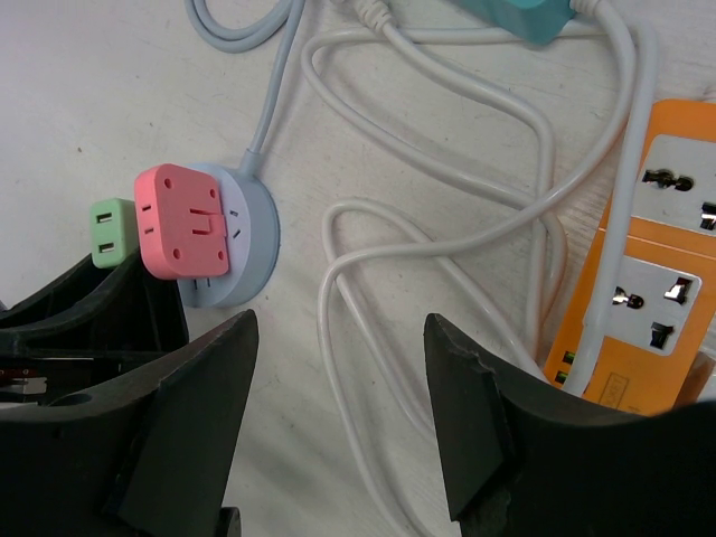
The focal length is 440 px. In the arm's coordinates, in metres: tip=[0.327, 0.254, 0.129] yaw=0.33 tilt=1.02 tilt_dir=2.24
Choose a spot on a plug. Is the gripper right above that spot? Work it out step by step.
Plug: at (113, 220)
Spot straight below the gripper: (442, 312)
Error right in the picture ≈ -0.171 m
Error up in the picture ≈ 0.053 m
Picture right, in the arm's axes = (cos(yaw), sin(yaw)) = (cos(0.33), sin(0.33)) = (0.946, 0.324)
Picture up, in the arm's axes = (-sin(yaw), cos(yaw)) = (-0.324, 0.946)
Move = error right × picture right + error up × picture up = -0.171 × (0.946, 0.324) + 0.053 × (-0.324, 0.946) = (-0.179, -0.005) m
Goal = tip + move = (0.327, 0.254) + (-0.179, -0.005) = (0.148, 0.249) m
Length of the move = √((-0.179)² + (-0.005)²) = 0.179 m
Lined up (within 0.02 m)? 0.179 ≥ 0.02, so no
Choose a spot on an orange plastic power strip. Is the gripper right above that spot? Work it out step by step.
Orange plastic power strip: at (665, 295)
Spot straight below the gripper: (442, 312)
Error right in the picture ≈ 0.101 m
Error up in the picture ≈ 0.010 m
Picture right, in the arm's axes = (cos(yaw), sin(yaw)) = (cos(0.33), sin(0.33)) = (0.946, 0.324)
Picture up, in the arm's axes = (-sin(yaw), cos(yaw)) = (-0.324, 0.946)
Move = error right × picture right + error up × picture up = 0.101 × (0.946, 0.324) + 0.010 × (-0.324, 0.946) = (0.092, 0.042) m
Goal = tip + move = (0.327, 0.254) + (0.092, 0.042) = (0.419, 0.296) m
Length of the move = √(0.092² + 0.042²) = 0.101 m
Lined up (within 0.02 m)? 0.101 ≥ 0.02, so no
